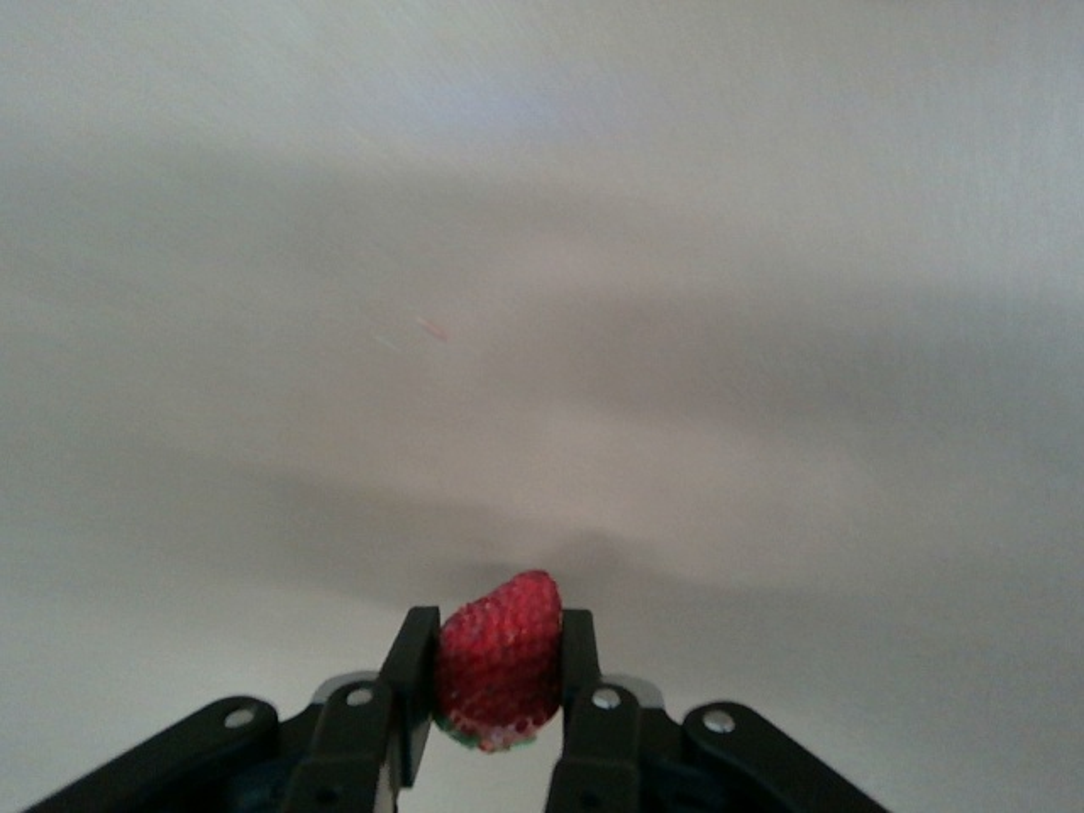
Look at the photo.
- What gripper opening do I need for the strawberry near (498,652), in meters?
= 0.025
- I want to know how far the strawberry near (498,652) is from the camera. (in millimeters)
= 131
